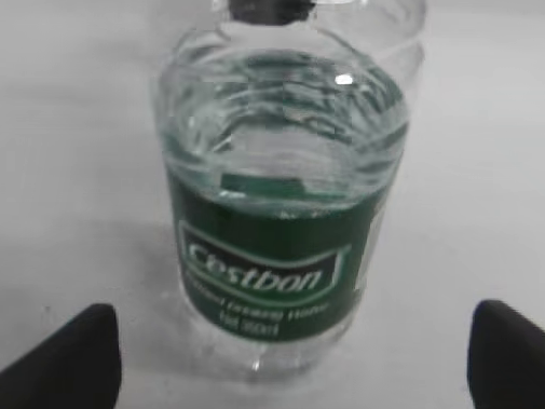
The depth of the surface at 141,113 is 29.2 cm.
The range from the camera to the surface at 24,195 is 25.0 cm.
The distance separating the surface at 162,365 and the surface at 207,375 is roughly 1.7 cm.
